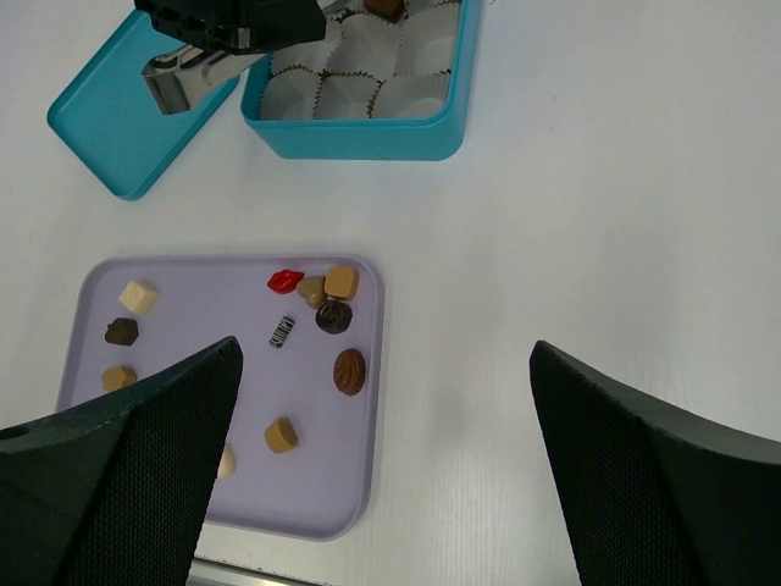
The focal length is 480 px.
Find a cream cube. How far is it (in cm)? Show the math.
Pixel: (139, 296)
Edges: (129, 310), (148, 283)
Span in pixels = sqrt((148 - 129)^2 + (310 - 283)^2) = 33 px
Actual span: about 3.0 cm
Distance = focal length * actual span / span in pixels = 480 * 3.0 / 33 = 43.6 cm
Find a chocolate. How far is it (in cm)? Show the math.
Pixel: (334, 314)
Edges: (316, 317), (352, 317)
Span in pixels = 352 - 316 = 36 px
Actual span: about 2.8 cm
Distance = focal length * actual span / span in pixels = 480 * 2.8 / 36 = 37.3 cm
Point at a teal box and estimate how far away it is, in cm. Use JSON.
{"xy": [435, 137], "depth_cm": 37.2}
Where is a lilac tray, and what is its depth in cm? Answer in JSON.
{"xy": [308, 493], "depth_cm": 36.8}
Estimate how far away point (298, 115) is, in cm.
45.1
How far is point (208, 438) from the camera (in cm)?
12.4
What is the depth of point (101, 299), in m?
0.466
